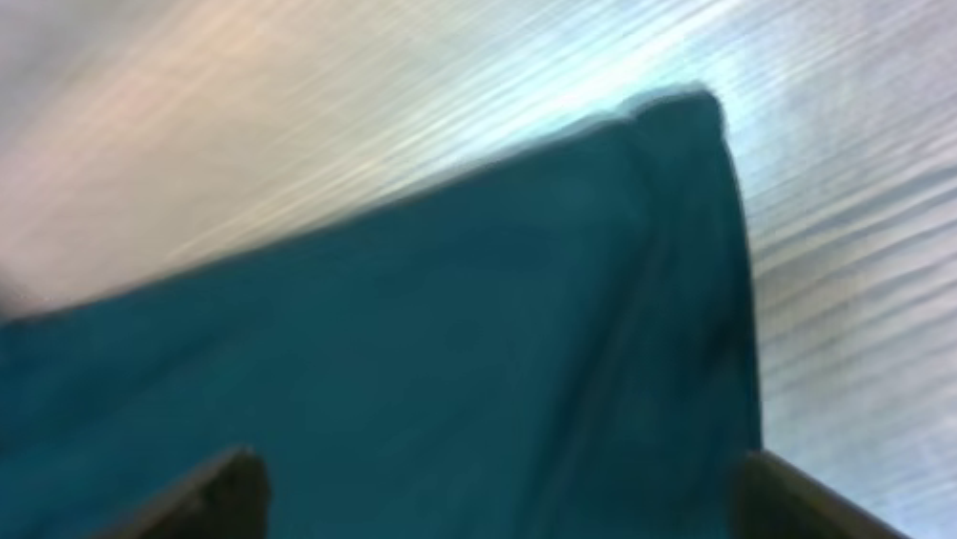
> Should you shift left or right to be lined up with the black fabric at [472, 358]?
Aligning the TCP with the black fabric at [472, 358] requires a shift to the left.
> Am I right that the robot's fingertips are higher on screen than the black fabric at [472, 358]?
No.
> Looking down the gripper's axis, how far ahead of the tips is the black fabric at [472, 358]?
In the pointing direction, the distance still to close between the jaws and the black fabric at [472, 358] is 181 millimeters.
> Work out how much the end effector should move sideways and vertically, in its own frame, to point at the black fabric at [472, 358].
In the gripper's own frame, pointing the fingers straight at the black fabric at [472, 358] calls for a shift of 12 millimeters to the left and 100 millimeters down.
